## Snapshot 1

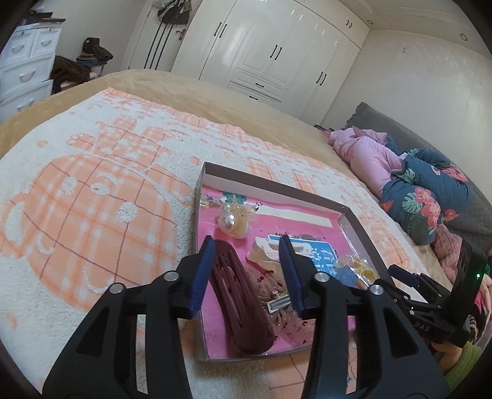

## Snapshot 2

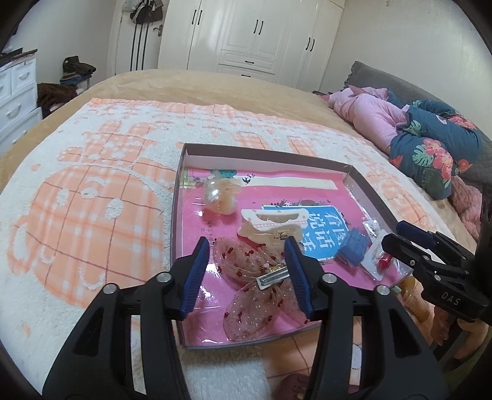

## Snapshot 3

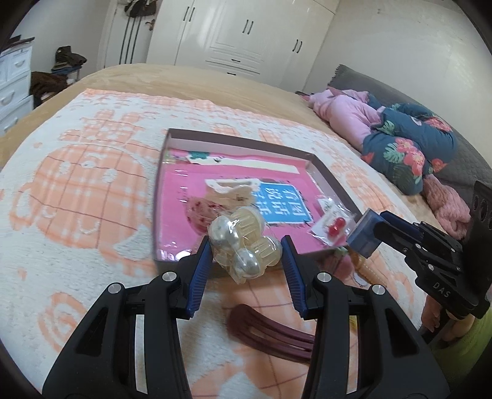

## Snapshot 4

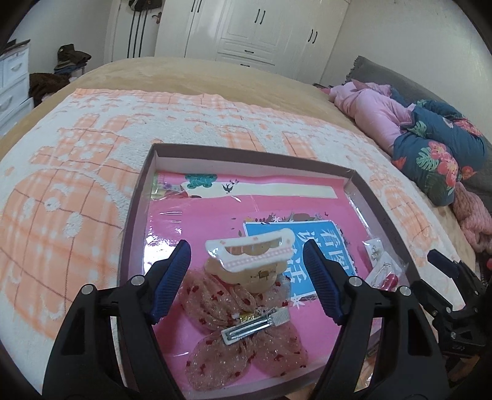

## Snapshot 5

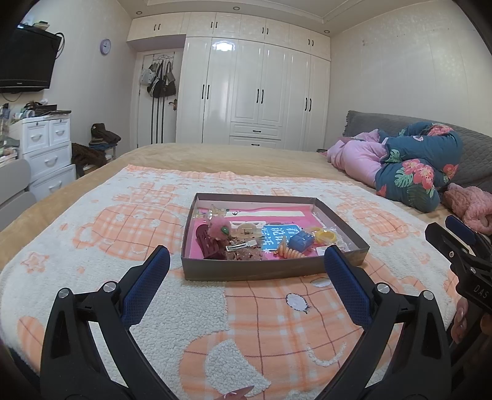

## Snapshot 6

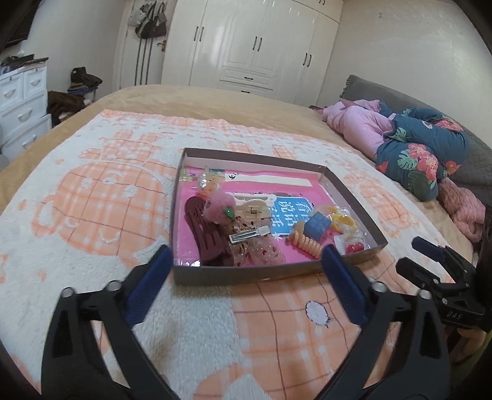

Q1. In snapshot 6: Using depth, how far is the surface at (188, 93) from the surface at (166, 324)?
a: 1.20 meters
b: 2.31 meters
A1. a

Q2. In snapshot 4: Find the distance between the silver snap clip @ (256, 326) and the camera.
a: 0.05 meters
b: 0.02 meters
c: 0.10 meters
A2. c

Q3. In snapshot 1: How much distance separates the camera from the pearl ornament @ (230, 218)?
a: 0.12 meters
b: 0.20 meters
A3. b

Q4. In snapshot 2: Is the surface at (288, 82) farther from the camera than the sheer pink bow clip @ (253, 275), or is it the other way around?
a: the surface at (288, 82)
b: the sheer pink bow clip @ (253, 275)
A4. a

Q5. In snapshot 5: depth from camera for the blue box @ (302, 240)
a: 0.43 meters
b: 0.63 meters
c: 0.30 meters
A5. c

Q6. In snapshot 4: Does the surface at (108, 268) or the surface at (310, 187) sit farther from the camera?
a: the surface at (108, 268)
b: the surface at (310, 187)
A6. b

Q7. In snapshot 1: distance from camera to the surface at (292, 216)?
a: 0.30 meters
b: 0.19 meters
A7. a

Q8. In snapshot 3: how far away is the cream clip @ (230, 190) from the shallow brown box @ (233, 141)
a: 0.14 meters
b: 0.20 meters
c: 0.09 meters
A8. a

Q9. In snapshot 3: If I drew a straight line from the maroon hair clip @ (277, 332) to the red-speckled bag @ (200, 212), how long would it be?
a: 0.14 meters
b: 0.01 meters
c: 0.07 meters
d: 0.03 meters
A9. a

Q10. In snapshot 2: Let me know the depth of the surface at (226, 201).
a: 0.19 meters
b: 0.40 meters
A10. a

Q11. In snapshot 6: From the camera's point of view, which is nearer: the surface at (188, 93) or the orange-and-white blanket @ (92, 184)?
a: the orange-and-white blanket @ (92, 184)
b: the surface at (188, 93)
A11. a

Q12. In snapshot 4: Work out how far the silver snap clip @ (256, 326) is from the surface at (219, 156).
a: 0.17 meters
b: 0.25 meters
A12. a

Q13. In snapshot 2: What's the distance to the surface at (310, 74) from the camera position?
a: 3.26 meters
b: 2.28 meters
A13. b

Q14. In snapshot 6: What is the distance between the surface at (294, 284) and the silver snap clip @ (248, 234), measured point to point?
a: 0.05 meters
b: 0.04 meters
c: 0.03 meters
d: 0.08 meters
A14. d

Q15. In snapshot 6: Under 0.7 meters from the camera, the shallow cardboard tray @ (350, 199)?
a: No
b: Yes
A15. b

